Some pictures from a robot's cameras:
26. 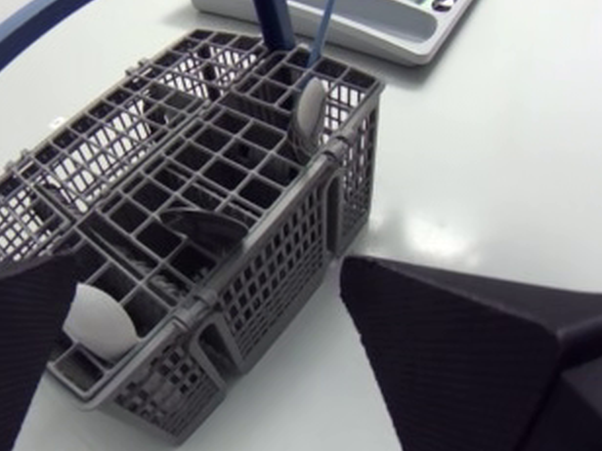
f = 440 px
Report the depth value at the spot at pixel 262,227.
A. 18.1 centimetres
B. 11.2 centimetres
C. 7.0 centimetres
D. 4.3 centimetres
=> A
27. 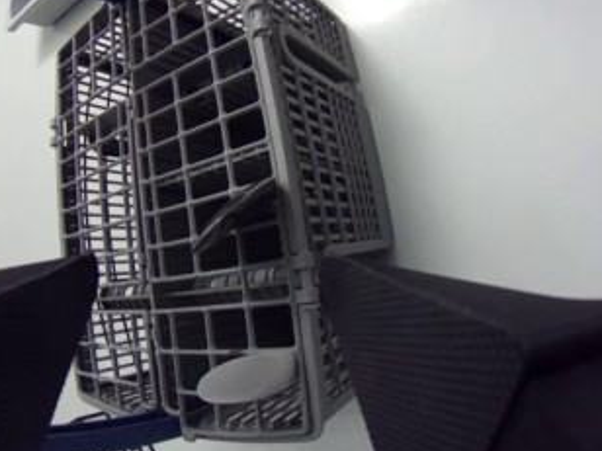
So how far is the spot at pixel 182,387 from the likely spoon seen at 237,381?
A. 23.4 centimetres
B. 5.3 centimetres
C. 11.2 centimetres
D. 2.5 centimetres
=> B
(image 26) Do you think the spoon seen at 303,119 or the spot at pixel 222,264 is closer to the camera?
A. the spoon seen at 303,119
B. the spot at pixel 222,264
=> B
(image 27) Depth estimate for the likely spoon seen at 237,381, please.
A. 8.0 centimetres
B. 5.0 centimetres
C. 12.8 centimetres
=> C
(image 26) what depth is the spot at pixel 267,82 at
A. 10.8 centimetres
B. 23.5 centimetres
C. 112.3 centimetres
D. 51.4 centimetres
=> B
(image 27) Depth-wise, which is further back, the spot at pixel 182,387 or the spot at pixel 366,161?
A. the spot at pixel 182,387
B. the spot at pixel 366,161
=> B
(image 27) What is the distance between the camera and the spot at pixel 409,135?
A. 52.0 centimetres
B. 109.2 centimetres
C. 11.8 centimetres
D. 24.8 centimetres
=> D
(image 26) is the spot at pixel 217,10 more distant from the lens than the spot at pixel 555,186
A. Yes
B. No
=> A
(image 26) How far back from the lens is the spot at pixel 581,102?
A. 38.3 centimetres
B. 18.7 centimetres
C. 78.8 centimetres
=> A
